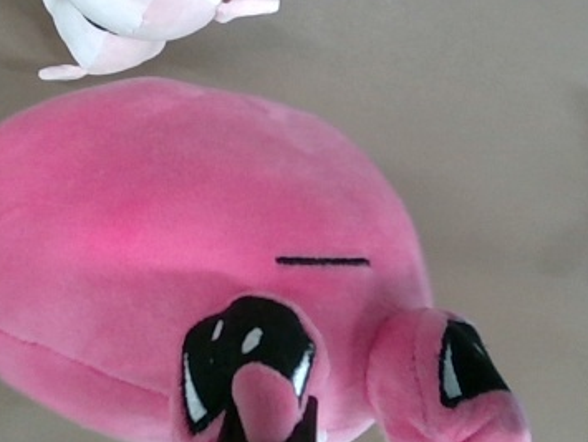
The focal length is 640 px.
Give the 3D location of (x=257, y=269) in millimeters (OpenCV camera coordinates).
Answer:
(-10, 14, 184)

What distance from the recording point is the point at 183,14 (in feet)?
1.249

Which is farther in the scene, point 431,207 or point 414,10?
point 431,207

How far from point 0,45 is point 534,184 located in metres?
0.577

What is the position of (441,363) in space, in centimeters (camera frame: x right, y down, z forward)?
(3.9, 3.7, 16.8)

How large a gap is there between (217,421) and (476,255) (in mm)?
652

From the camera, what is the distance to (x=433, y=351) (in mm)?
171

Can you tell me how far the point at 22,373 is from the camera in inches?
7.29

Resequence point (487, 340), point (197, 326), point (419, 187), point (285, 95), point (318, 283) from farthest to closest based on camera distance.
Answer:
point (487, 340) > point (419, 187) > point (285, 95) > point (318, 283) > point (197, 326)

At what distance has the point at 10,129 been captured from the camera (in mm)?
197

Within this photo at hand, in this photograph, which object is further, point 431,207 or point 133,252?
point 431,207

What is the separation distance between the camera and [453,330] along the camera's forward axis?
0.175 m

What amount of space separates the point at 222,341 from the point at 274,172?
5.8 cm

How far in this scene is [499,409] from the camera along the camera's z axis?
0.157 m

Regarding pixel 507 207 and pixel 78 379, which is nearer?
pixel 78 379

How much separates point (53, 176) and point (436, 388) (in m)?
0.124

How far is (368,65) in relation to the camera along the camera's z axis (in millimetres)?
606

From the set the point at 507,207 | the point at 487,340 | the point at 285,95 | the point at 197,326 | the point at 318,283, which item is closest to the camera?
the point at 197,326

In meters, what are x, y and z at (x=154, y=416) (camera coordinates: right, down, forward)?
(-0.039, 0.054, 0.180)

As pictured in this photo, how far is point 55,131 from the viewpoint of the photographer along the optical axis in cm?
19.5

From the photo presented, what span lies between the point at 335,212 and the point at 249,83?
0.397 metres

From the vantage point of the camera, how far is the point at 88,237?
0.607ft

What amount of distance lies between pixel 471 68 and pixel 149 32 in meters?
0.381
